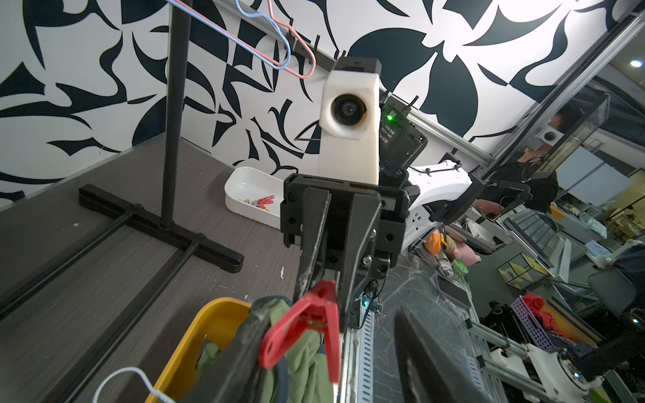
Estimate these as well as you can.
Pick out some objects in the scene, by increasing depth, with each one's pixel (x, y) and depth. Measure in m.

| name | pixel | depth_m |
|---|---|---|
| green cloth | [309, 382] | 0.360 |
| yellow plastic basket | [218, 322] | 0.459 |
| black metal rack | [123, 212] | 0.509 |
| white plastic tray | [251, 183] | 0.788 |
| black smartphone | [452, 291] | 0.884 |
| pink plush toy | [462, 252] | 1.011 |
| purple plastic basket | [540, 338] | 1.069 |
| red cloth | [534, 303] | 1.253 |

